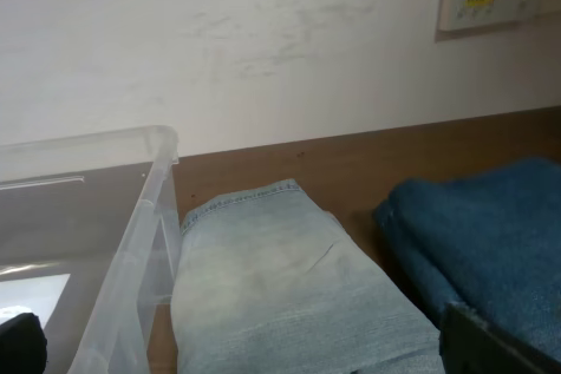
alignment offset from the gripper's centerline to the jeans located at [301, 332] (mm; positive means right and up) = [+48, -112]
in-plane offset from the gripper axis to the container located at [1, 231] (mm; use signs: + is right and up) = [-235, -130]
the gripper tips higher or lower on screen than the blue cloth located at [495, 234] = lower
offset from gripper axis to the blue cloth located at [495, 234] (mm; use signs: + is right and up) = [+201, -75]
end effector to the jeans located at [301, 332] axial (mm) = 115
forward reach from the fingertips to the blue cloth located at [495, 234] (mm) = 176
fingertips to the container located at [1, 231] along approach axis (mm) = 270
